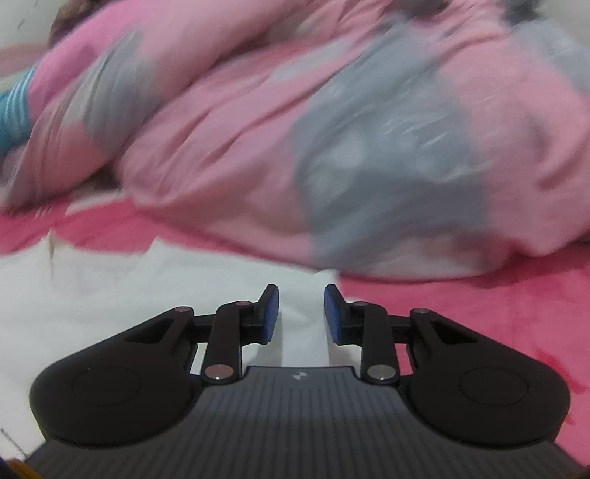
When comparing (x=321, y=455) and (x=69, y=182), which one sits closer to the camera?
(x=321, y=455)

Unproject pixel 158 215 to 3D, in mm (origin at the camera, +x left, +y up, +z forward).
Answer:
(142, 15, 250)

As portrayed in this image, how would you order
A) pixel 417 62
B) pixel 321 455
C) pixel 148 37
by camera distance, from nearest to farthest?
1. pixel 321 455
2. pixel 417 62
3. pixel 148 37

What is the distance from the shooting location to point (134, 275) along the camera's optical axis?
184 mm

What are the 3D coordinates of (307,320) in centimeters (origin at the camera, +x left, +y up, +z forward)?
(-0.4, -5.2, 15.3)

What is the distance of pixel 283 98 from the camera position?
7.82 inches

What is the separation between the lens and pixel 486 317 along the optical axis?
15.6 centimetres

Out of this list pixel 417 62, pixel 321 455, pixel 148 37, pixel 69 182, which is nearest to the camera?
pixel 321 455

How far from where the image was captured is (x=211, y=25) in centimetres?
25.4

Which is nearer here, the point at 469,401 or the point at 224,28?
the point at 469,401

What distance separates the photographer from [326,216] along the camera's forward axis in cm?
17.5

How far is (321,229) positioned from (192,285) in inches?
3.85

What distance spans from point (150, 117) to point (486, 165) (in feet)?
1.093

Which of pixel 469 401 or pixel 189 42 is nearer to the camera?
pixel 469 401

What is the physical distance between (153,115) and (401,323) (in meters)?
0.324

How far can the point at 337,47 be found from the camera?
23.3 centimetres

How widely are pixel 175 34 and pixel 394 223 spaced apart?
0.318m

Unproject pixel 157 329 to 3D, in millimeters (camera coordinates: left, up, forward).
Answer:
(45, -31, 75)

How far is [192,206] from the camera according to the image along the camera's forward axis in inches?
8.29

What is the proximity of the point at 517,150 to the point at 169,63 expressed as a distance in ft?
1.132

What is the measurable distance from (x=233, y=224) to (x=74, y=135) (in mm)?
277

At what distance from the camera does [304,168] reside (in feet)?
0.533

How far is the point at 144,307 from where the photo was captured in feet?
0.534
